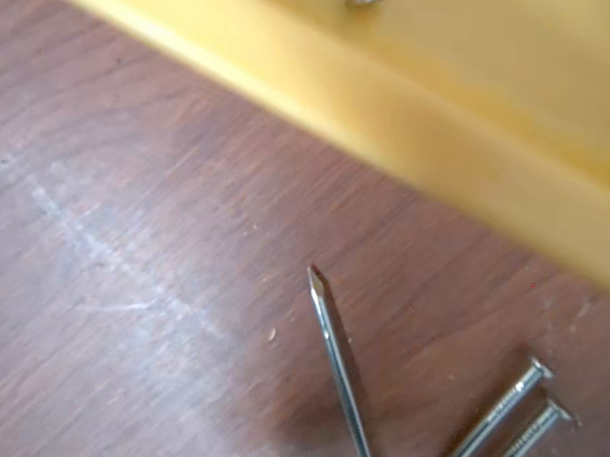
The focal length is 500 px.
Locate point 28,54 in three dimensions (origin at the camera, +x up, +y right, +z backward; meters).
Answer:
(0.032, -0.053, -0.101)

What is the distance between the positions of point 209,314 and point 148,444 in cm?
3.2

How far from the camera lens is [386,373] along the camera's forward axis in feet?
0.35

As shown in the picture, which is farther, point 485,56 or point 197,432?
point 197,432

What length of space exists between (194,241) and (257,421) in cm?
3.9

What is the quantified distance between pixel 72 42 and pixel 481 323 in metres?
0.10

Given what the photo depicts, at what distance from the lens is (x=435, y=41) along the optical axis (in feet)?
0.30

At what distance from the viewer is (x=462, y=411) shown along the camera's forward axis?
10.7cm

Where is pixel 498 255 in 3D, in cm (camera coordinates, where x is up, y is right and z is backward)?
(-0.5, 4.0, -10.0)

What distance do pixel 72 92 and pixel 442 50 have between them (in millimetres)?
72

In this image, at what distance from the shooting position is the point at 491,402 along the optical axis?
106 mm

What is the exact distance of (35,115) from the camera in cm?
10.3

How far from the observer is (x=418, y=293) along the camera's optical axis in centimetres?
10.3

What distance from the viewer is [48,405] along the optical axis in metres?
0.12

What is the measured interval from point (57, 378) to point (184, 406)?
1.09 inches

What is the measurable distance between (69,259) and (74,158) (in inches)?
0.78

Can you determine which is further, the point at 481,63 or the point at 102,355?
the point at 102,355

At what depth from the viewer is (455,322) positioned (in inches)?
4.08

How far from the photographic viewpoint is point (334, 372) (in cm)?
10.8

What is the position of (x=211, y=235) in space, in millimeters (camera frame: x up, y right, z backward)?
(-1, -19, -105)
